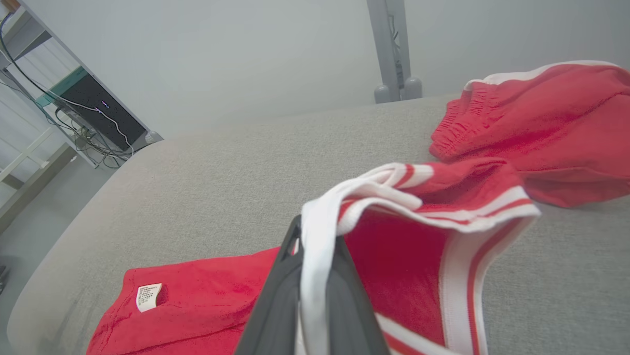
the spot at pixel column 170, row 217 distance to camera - 376 mm
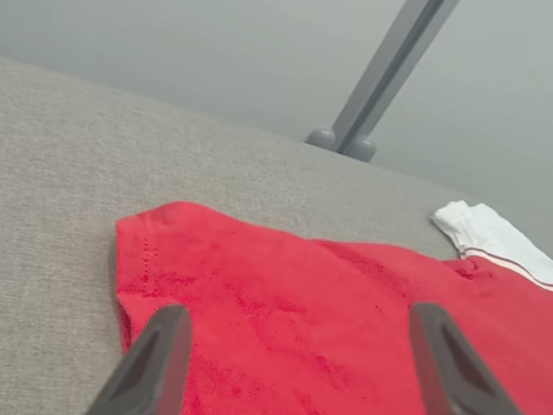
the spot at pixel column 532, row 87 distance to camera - 791 mm
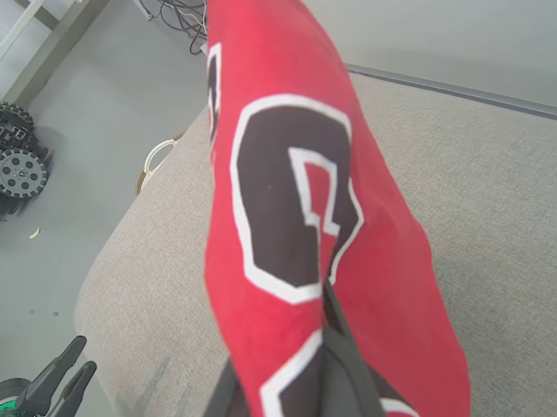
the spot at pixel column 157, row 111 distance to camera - 1382 mm
